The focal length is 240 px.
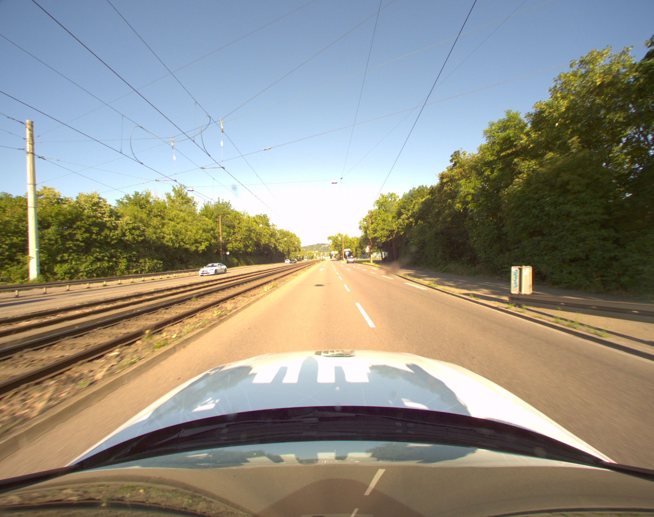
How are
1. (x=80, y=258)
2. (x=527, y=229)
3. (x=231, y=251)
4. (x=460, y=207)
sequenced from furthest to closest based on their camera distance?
(x=231, y=251) → (x=80, y=258) → (x=460, y=207) → (x=527, y=229)

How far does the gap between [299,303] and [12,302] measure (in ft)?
46.1

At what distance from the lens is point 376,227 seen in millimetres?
48842

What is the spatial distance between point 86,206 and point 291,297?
2769 cm

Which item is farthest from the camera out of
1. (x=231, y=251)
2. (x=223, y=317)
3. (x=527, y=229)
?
(x=231, y=251)

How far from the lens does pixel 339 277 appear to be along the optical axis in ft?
59.3

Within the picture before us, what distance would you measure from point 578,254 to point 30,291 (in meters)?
28.5

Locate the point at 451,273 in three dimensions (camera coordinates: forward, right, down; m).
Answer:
(17.83, 8.74, 1.16)

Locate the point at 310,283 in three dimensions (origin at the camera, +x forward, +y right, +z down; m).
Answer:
(14.50, -1.22, 1.54)

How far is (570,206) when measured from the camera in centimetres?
859

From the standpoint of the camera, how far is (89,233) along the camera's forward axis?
23.7 m

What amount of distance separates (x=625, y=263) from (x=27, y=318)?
56.8ft

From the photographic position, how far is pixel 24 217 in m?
19.0

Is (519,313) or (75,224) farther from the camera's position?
(75,224)

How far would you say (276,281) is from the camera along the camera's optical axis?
50.5ft

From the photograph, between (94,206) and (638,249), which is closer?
(638,249)

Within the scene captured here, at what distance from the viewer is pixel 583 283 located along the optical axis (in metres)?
8.60

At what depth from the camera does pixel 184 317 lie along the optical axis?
6.01 metres

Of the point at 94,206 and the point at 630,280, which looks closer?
the point at 630,280

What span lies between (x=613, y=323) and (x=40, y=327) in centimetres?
1158

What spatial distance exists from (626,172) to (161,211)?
167 ft

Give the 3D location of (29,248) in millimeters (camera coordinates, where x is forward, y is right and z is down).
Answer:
(18464, -22764, -619)

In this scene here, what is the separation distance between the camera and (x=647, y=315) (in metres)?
4.01
